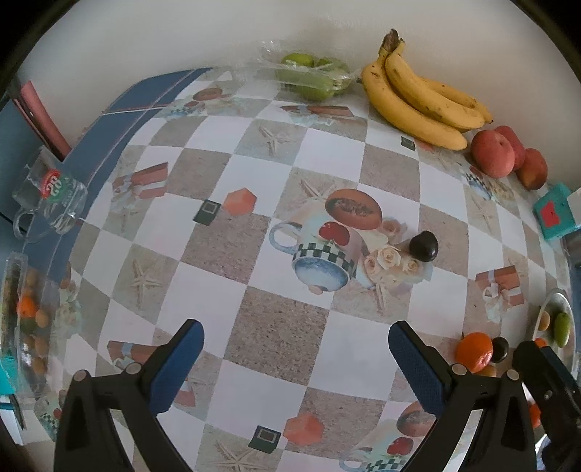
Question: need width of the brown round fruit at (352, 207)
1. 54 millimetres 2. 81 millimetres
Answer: 1.

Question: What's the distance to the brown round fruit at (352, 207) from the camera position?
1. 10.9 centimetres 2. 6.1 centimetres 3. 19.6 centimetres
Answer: 3.

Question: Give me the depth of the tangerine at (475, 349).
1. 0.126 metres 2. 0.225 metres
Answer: 1.

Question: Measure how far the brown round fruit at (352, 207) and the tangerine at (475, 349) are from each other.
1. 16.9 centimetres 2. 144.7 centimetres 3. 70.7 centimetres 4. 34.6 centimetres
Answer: 1.

